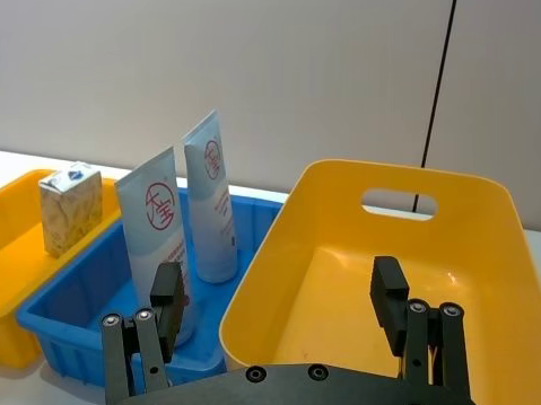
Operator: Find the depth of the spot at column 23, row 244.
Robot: roughly 535 millimeters
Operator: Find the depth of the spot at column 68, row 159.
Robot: roughly 774 millimeters
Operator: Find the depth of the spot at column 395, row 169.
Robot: roughly 481 millimeters
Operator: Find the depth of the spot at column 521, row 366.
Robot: roughly 309 millimeters
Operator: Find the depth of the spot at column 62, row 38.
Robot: roughly 665 millimeters
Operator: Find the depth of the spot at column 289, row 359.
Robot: roughly 399 millimeters
